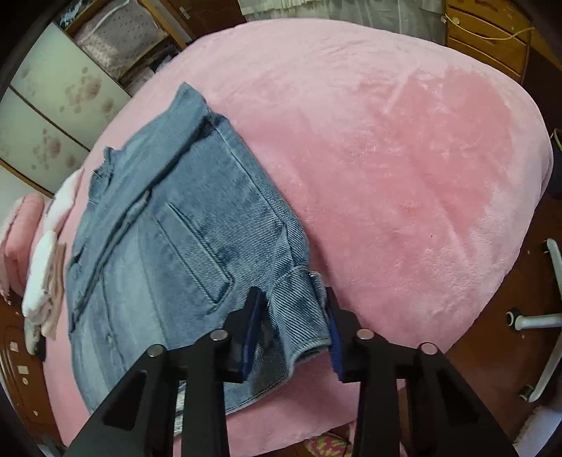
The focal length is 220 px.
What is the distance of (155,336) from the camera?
160 mm

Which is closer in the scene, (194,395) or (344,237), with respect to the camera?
(194,395)

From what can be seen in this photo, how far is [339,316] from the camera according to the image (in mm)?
91

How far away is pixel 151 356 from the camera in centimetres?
6.0

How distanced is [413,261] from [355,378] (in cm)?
8.1

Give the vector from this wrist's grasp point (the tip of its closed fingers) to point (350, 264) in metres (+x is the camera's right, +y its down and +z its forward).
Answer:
(0.038, -0.020, 0.000)

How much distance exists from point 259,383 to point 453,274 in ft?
0.449

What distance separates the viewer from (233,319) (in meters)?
0.090

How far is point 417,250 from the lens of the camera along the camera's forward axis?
0.376ft

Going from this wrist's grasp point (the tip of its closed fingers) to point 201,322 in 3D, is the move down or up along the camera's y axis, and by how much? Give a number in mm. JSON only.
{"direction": "down", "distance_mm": 29}

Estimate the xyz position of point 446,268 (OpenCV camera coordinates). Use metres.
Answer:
(0.097, 0.018, 0.104)

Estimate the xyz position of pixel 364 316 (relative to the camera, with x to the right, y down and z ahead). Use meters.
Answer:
(0.045, 0.046, 0.116)

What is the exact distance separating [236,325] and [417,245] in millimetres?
111

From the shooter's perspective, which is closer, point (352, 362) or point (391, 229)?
point (352, 362)

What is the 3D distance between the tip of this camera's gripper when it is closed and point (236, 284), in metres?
0.042

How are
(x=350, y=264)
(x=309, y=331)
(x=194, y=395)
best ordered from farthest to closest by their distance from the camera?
(x=350, y=264)
(x=309, y=331)
(x=194, y=395)

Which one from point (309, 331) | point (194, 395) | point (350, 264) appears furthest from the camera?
point (350, 264)

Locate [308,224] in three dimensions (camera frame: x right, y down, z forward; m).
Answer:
(0.014, -0.009, 0.146)

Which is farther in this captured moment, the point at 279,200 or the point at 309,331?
the point at 279,200

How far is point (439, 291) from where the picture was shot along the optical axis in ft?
0.338

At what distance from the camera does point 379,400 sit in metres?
0.043

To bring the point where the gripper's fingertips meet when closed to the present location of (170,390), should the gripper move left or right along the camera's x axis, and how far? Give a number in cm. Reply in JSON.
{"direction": "left", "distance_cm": 4.3}

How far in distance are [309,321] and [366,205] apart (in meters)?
0.084

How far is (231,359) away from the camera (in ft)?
0.221

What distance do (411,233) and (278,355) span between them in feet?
0.354

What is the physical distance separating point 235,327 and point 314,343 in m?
0.035

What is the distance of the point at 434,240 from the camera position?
4.40 inches
